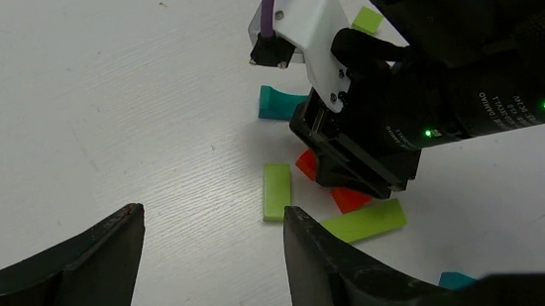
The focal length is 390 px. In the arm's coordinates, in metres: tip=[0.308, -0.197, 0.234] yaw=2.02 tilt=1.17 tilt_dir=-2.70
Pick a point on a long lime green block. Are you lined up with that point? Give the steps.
Long lime green block: at (368, 21)
Going straight down, the gripper lands at: (217, 257)
Gap right in the picture ≈ 0.150 m
Gap up in the picture ≈ 0.234 m
Picture right, in the arm's axes = (cos(yaw), sin(yaw)) = (cos(2.02), sin(2.02)) = (-0.434, 0.901)
Picture up, in the arm's axes = (-sin(yaw), cos(yaw)) = (-0.901, -0.434)
Move = gap right × picture right + gap up × picture up = 0.150 × (-0.434, 0.901) + 0.234 × (-0.901, -0.434) = (-0.276, 0.034) m
Target = tip + move = (0.308, -0.197) + (-0.276, 0.034) = (0.032, -0.163) m
Distance to move = √((-0.276)² + 0.034²) = 0.278 m
Lined up (within 0.02 m)? 0.278 ≥ 0.02, so no
